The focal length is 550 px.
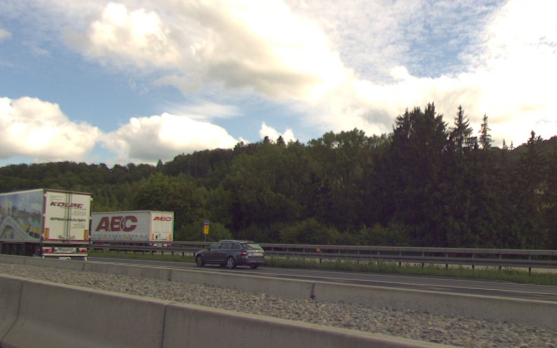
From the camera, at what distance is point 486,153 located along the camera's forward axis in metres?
68.2

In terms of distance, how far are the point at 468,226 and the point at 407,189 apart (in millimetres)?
8891

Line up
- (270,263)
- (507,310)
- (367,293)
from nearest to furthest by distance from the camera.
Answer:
(507,310) → (367,293) → (270,263)

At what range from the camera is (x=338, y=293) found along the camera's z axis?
15.2 meters

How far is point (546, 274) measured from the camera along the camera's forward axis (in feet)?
72.7

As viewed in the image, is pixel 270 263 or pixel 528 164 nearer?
pixel 270 263

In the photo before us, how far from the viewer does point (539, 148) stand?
69738 mm

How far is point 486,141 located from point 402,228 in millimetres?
15712

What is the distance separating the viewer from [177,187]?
78.2 meters

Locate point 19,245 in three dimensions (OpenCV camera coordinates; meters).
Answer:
(-14.75, 4.10, 33.87)

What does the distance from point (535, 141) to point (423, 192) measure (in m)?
17.9

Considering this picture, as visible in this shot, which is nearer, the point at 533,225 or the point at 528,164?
the point at 533,225

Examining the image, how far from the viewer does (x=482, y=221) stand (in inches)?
2501

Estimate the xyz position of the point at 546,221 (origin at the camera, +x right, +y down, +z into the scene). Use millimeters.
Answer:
(34672, 5825, 66919)

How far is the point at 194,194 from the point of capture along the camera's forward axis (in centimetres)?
7163

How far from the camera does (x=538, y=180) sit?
68.8 m

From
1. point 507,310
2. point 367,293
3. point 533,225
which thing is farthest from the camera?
point 533,225

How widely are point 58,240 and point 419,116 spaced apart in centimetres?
5582

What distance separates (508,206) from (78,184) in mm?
53832

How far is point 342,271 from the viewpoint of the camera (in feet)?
90.7

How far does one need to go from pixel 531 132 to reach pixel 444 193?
16355mm

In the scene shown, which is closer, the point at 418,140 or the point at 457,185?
the point at 457,185

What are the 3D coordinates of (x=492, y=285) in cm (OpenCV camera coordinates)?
(798, 403, 1945)
